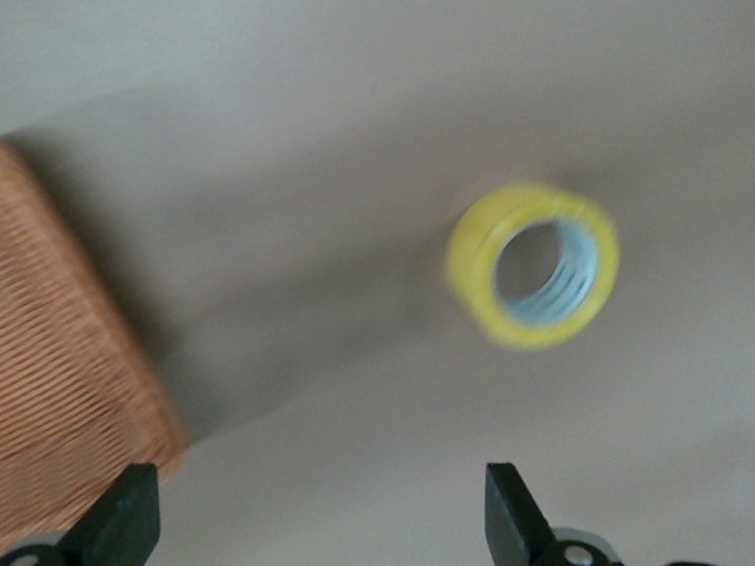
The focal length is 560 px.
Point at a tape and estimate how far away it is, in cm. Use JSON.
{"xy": [540, 320], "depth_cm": 41.0}
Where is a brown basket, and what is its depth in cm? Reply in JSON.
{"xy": [30, 399], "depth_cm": 38.3}
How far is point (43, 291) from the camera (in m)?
0.36
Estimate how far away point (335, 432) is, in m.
0.44
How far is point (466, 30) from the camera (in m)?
0.37
